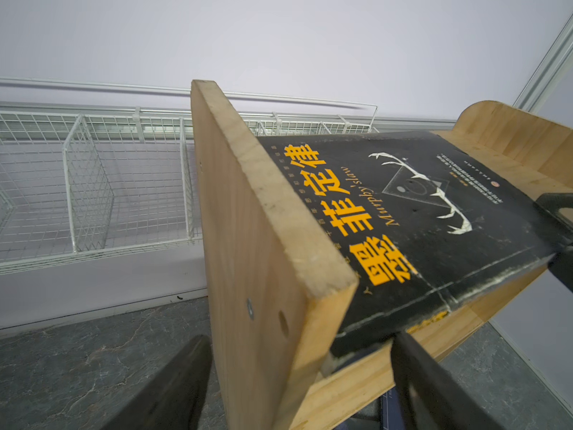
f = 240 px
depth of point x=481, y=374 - 52.9 cm.
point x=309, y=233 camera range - 7.1 cm.
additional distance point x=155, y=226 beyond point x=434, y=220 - 32.8 cm.
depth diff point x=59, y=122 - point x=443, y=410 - 24.1 cm.
